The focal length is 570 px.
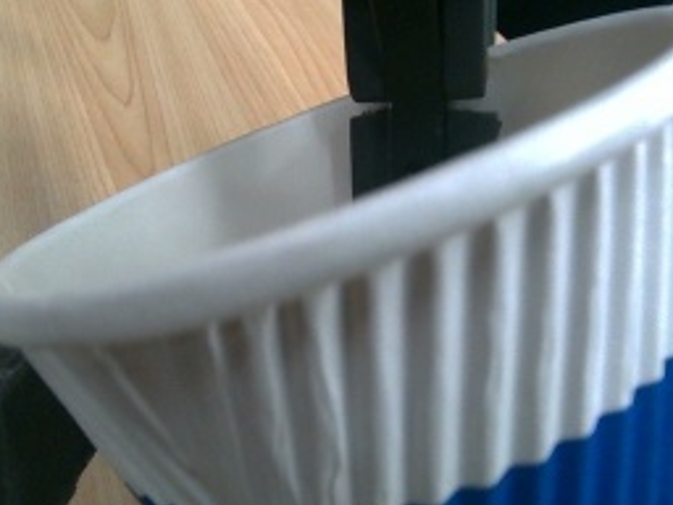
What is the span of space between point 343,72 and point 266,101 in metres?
0.088

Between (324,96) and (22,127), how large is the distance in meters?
0.167

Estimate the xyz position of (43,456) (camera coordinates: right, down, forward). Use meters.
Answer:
(-0.035, 0.025, 0.068)

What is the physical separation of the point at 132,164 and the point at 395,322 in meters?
0.171

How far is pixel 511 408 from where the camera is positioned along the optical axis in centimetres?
5.0

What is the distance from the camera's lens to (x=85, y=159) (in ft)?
0.602

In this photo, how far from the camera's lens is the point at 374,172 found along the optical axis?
0.293 feet

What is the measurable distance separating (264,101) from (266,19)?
0.293 feet

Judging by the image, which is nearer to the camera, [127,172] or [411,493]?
[411,493]

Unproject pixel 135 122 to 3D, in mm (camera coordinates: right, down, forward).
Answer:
(-75, -48, 209)

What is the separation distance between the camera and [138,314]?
0.145 feet

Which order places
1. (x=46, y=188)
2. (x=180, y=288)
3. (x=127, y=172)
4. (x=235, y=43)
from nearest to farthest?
(x=180, y=288)
(x=46, y=188)
(x=127, y=172)
(x=235, y=43)

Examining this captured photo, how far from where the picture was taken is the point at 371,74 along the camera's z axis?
0.264 feet

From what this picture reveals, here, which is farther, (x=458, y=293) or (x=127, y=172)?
(x=127, y=172)

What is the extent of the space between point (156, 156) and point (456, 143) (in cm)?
14.3

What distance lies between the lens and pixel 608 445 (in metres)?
0.054

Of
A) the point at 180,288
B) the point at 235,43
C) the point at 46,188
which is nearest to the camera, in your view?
the point at 180,288

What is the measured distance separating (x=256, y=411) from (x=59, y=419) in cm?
3.6

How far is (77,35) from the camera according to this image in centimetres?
22.3

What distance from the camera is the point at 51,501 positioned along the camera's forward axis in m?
0.070

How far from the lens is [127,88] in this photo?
0.720ft

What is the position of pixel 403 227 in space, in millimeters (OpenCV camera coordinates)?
(5, -2, 42)

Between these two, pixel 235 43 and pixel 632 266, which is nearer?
pixel 632 266
